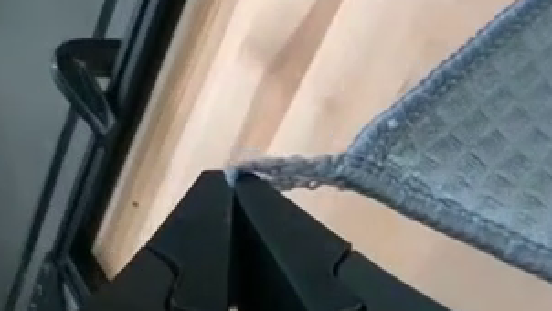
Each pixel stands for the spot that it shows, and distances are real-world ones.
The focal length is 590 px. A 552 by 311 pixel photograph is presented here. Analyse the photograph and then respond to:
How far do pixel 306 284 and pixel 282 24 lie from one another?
23.7 cm

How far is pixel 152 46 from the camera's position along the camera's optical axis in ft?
1.145

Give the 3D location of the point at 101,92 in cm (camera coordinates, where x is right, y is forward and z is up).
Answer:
(-11.2, 36.7, 4.0)

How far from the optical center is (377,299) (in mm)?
67

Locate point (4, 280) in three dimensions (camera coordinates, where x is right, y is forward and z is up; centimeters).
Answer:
(-125.0, 261.6, -58.4)

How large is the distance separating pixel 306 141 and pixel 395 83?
2.12 inches

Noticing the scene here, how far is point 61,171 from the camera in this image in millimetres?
2209

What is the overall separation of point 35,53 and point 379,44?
2347 mm

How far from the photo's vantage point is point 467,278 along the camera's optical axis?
239 millimetres

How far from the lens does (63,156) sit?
2.191 metres

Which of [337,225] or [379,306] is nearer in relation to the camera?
[379,306]

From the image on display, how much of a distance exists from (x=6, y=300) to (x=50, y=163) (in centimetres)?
79.4

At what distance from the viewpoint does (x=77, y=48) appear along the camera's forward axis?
386 mm

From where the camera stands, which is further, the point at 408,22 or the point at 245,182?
the point at 408,22

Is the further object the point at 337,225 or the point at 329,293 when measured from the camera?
the point at 337,225

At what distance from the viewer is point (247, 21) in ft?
1.009

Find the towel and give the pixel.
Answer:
[291,169]

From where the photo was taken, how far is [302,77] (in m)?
0.285
